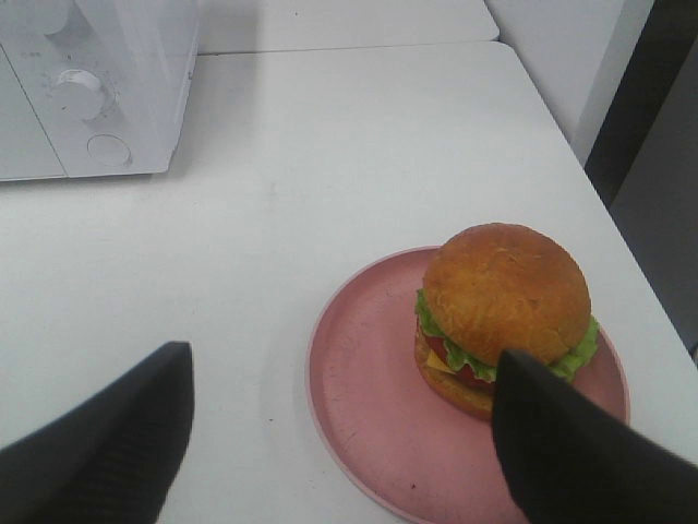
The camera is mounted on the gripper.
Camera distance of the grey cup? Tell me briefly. I don't see any grey cup in this image.
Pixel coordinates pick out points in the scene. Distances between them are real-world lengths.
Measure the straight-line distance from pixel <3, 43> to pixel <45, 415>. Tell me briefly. About 27.3 centimeters.
